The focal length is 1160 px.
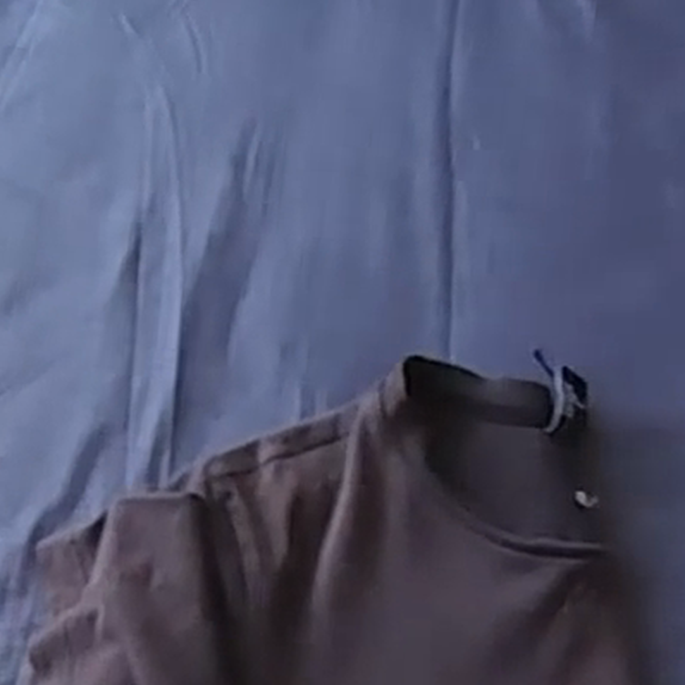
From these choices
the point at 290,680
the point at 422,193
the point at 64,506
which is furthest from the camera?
the point at 422,193

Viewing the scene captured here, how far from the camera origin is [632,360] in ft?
2.129

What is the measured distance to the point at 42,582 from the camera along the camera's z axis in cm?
60.4

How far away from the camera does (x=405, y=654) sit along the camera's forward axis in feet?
1.849

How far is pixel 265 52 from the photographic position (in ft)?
2.608

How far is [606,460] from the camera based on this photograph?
2.013 ft

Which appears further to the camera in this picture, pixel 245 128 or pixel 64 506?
pixel 245 128

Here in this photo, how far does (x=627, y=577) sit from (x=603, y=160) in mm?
270

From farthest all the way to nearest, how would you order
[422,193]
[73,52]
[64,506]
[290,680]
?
[73,52]
[422,193]
[64,506]
[290,680]

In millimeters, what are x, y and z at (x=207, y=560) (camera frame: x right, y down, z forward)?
(-67, 106, 575)

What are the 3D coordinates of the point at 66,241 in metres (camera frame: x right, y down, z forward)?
(-0.175, -0.063, 0.720)

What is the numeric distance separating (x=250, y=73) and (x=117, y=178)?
0.121 meters

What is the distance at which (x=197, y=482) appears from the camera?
0.599 metres

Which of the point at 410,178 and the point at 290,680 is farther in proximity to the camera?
the point at 410,178

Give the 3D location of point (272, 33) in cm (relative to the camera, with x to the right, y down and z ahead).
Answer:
(-4.9, -21.8, 80.5)

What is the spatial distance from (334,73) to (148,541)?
360 mm

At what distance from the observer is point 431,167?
73.6cm

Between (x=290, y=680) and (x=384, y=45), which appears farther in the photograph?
(x=384, y=45)

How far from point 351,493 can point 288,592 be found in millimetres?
60

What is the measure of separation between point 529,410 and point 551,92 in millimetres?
254

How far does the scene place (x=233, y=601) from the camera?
22.38 inches

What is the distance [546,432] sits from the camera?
0.605m

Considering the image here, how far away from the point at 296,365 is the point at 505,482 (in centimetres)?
13.9
